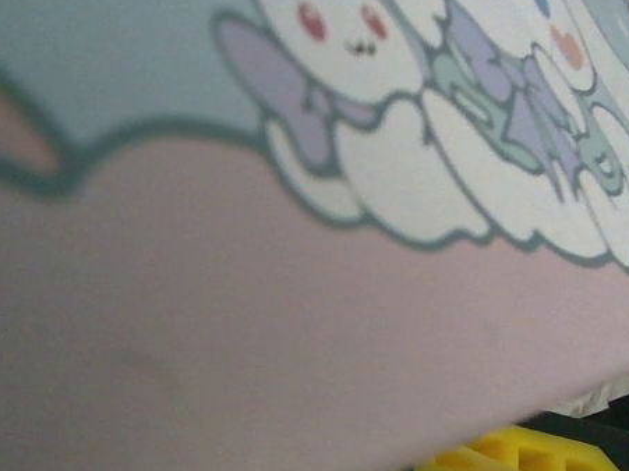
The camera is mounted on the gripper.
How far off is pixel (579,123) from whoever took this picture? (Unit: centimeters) Estimated at 9.0 centimeters.
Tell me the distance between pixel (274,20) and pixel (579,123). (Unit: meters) My estimate is 0.062 meters.
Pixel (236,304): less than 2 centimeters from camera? no
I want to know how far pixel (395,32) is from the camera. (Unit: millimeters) Somewhere near 61 millimeters.
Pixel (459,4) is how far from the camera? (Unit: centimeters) It's roughly 7.3 centimeters from the lens.
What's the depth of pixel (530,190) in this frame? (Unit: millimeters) 73 millimeters or so.
